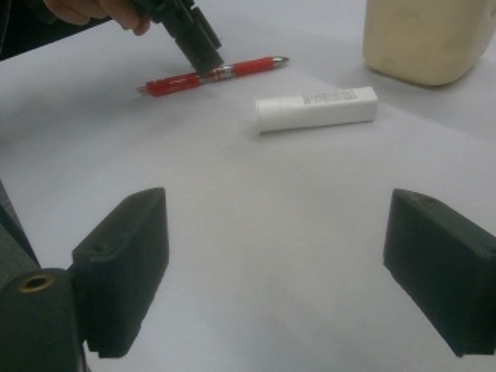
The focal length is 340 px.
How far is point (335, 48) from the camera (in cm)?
34.0
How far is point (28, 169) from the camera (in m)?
0.267
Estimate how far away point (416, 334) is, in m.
0.150
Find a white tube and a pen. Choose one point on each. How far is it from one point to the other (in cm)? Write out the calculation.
White tube: pixel (346, 106), depth ≈ 24.3 cm
Pen: pixel (179, 82), depth ≈ 31.8 cm
Offset across the image ≈ 14.1 cm
Depth offset = 31.8 - 24.3 = 7.5 cm
Total distance = √(offset across the image² + depth offset²) = √(14.1² + 7.5²) = 16.0 cm
